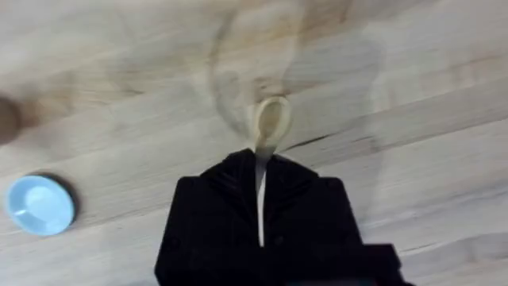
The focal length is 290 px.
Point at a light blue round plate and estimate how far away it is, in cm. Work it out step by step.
Location: (40, 201)
Endpoints: (6, 205), (73, 205)
Size in the image = 73 - 6 = 67 px
Actual size ≈ 8.1 cm
Distance from the camera = focal length × actual size / size in the image = 290 × 8.1 / 67 = 35.1 cm
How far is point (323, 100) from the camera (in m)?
0.317
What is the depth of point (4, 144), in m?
0.338
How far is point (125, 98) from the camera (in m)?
0.320
